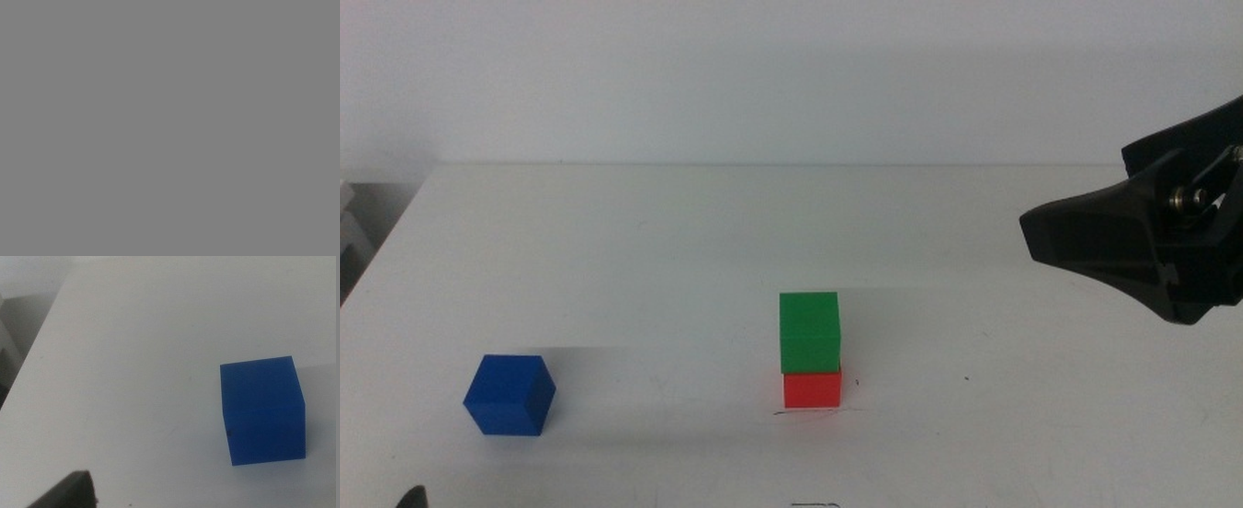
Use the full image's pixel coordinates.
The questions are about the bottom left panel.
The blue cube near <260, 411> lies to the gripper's right.
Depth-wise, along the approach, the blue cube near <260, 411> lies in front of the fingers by 0.113 meters.
